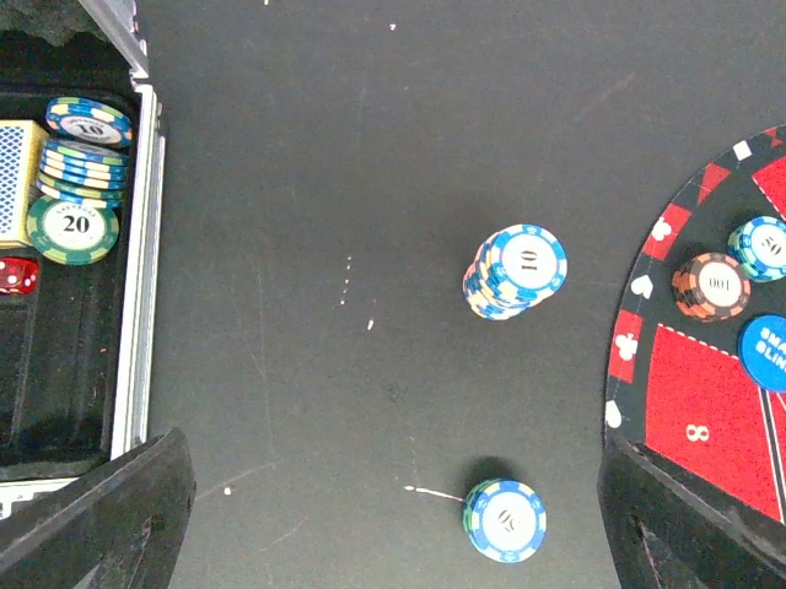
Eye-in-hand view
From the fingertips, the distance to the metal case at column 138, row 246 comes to 200mm.
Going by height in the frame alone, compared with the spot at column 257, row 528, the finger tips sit higher.
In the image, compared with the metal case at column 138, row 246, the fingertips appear lower.
